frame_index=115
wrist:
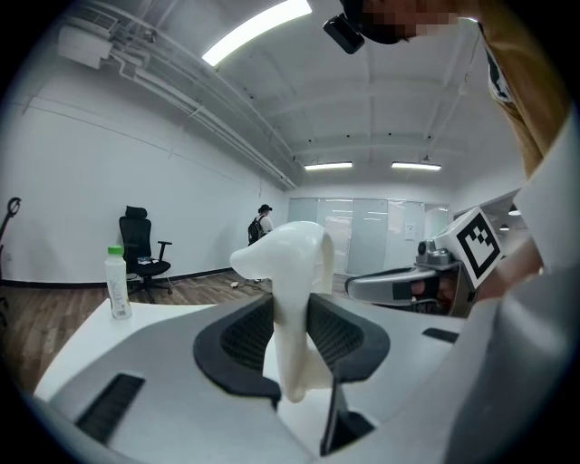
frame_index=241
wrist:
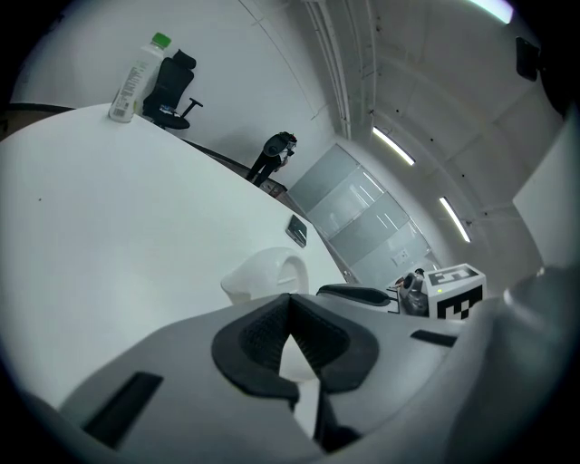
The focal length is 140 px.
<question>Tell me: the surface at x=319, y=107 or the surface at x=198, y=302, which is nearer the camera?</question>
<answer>Comparing how far the surface at x=319, y=107 and the surface at x=198, y=302 are from the camera, the nearer is the surface at x=198, y=302.</answer>
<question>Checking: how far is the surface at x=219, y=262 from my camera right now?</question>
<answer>The scene depth at the surface at x=219, y=262 is 0.19 m.</answer>
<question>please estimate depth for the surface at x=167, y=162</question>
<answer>The range from the camera to the surface at x=167, y=162 is 0.21 m.</answer>
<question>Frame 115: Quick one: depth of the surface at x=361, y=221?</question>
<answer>The distance from the camera to the surface at x=361, y=221 comes out to 3.72 m.</answer>
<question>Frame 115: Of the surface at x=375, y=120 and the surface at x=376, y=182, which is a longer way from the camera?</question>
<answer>As for the surface at x=375, y=120 and the surface at x=376, y=182, the farther away is the surface at x=376, y=182.</answer>
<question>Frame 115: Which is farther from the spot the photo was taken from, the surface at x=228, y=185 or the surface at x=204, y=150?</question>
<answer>From the camera's viewpoint, the farther of the surface at x=228, y=185 and the surface at x=204, y=150 is the surface at x=228, y=185.</answer>
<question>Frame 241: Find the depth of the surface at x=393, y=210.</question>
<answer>From the lens, the surface at x=393, y=210 is about 3.27 m away.</answer>
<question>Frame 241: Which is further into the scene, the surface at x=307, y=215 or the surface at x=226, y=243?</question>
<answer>When the surface at x=307, y=215 and the surface at x=226, y=243 are compared by camera distance, the farther is the surface at x=307, y=215.</answer>
